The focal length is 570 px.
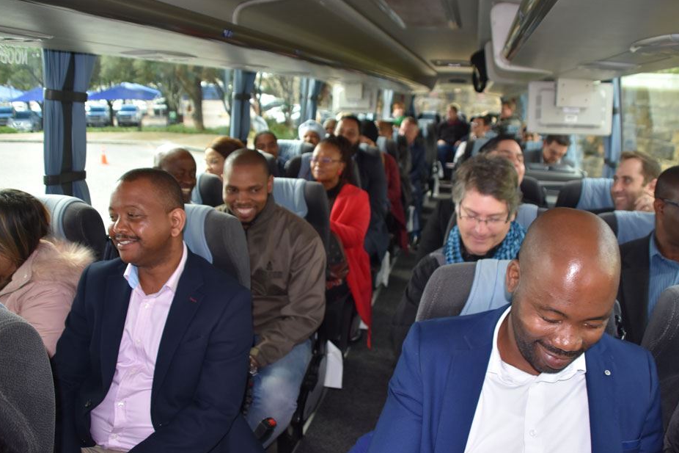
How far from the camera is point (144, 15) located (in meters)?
2.49

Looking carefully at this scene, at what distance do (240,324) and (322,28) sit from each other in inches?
158

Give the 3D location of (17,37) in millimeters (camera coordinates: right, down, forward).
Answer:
(-1460, -859, 2615)

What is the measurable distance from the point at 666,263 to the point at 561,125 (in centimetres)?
267

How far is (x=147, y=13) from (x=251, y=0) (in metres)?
1.81

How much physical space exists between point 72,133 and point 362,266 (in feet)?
7.35

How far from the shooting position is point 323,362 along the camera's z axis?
3387 millimetres

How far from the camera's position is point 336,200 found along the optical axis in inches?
176

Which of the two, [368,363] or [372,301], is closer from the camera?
[368,363]

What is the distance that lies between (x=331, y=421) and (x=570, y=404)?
2.44 m

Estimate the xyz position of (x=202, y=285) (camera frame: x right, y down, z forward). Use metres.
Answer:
(-0.52, 0.22, 2.17)

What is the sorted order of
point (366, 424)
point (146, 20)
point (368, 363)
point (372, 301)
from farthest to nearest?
point (372, 301) > point (368, 363) > point (366, 424) > point (146, 20)

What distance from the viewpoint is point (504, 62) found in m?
4.27

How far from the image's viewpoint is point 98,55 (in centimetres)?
393

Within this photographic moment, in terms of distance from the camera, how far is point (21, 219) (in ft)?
7.66

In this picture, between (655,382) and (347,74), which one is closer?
(655,382)

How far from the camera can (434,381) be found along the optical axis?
1503mm

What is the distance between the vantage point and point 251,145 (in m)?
7.22

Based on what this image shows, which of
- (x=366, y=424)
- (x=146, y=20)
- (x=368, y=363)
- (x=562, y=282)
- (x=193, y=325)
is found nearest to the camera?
(x=562, y=282)

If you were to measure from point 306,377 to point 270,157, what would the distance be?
2.86 meters

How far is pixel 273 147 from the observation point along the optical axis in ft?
20.4

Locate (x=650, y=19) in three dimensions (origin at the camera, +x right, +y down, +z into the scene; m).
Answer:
(1.10, -0.73, 2.00)

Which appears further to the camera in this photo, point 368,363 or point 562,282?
point 368,363
